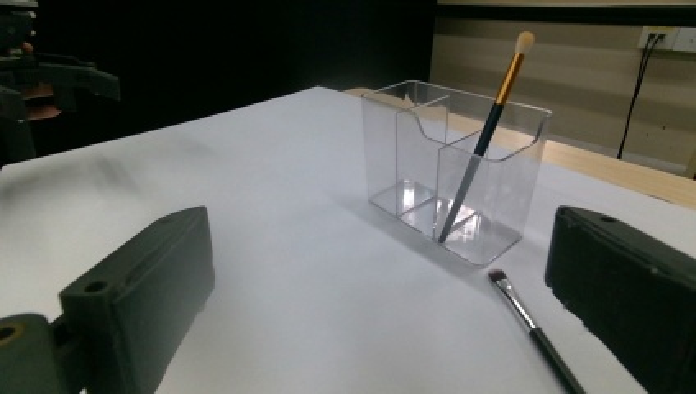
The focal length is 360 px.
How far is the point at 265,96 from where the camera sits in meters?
0.931

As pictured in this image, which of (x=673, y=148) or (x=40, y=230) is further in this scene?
(x=673, y=148)

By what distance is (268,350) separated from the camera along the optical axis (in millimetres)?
206

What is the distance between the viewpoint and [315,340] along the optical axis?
209 millimetres

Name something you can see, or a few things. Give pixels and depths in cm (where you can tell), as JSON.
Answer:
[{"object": "makeup brush", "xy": [486, 137], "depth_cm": 25.1}, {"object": "clear plastic organizer", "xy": [455, 169]}]

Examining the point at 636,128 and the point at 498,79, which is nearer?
the point at 636,128

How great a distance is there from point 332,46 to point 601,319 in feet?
3.435

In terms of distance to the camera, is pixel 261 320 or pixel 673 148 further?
pixel 673 148

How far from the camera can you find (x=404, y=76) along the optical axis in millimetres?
1285

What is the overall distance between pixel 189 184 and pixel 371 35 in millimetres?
898

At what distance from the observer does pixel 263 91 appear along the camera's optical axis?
3.033ft

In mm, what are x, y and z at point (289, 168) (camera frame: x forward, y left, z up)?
(406, 65, 32)

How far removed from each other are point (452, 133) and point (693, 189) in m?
0.257

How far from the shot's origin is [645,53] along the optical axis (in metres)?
1.086

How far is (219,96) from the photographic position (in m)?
0.865

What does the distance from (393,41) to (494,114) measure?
1.040 m

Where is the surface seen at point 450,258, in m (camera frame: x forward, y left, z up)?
(0.260, -0.075, -0.046)

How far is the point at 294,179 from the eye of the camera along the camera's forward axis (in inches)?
15.04
